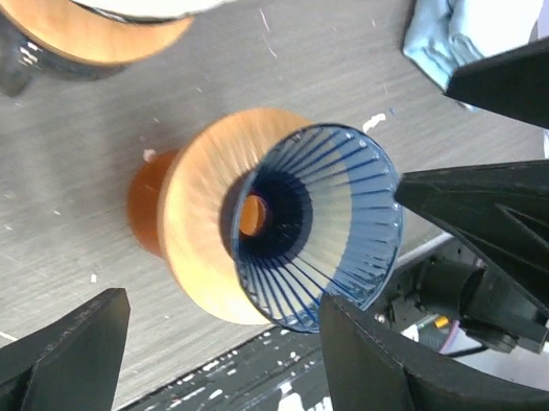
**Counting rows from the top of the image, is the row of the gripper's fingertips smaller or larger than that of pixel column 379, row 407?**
The row number is smaller for the gripper's fingertips.

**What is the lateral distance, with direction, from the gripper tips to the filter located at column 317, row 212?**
Looks like 2.1 inches to the right.

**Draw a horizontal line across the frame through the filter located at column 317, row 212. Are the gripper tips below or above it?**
In the frame, the gripper tips are below the filter located at column 317, row 212.

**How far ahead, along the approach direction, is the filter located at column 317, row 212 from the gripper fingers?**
Roughly 3.8 inches.

